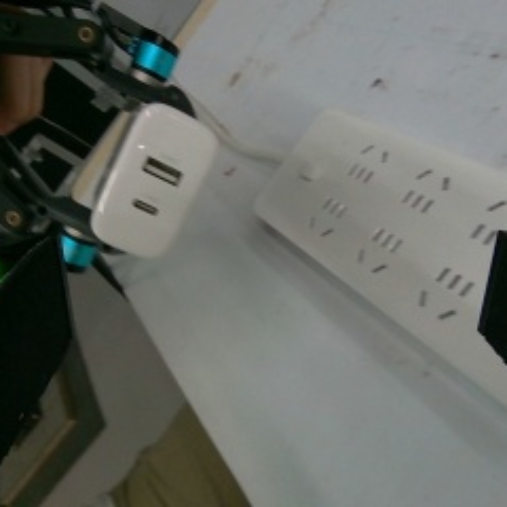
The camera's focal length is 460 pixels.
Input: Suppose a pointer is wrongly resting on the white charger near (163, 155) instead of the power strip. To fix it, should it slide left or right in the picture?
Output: right
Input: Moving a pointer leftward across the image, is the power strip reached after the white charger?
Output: no
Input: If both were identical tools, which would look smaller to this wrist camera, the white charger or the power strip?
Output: the power strip
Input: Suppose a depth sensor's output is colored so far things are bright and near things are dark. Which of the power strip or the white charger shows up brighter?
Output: the power strip
